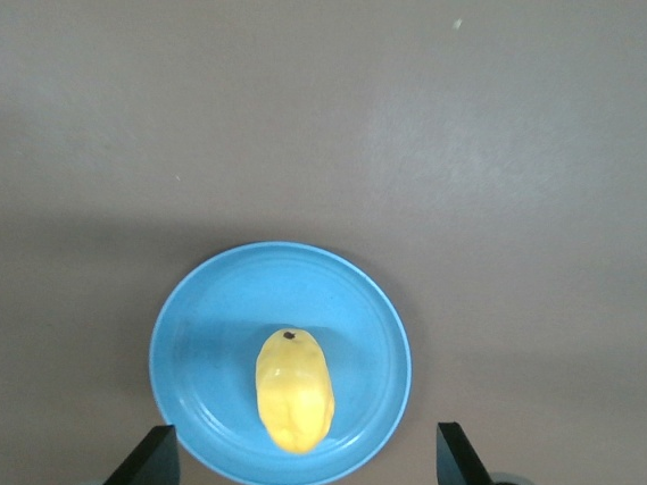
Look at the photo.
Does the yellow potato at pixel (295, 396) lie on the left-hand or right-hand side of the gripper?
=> left
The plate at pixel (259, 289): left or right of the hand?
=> left
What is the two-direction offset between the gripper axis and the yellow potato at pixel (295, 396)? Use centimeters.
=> 1.5 to the left / 3.4 down
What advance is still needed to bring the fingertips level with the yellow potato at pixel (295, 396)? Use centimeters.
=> 11.9
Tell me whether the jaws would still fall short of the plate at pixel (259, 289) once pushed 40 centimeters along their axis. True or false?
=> false
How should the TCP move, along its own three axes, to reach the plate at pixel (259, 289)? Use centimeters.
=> 4.6 to the left / 2.9 up / 17.5 forward
